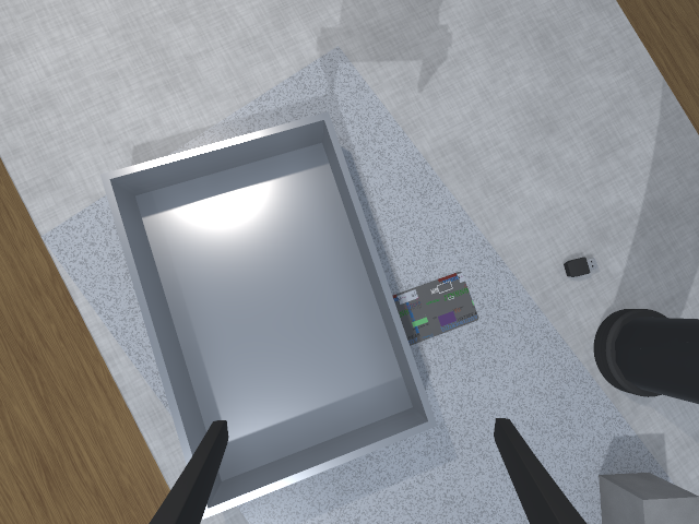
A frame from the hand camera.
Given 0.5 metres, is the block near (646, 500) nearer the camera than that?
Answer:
Yep.
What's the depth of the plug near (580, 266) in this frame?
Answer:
~437 millimetres.
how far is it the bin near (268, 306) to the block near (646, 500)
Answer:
~387 millimetres.
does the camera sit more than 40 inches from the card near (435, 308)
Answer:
Nope.
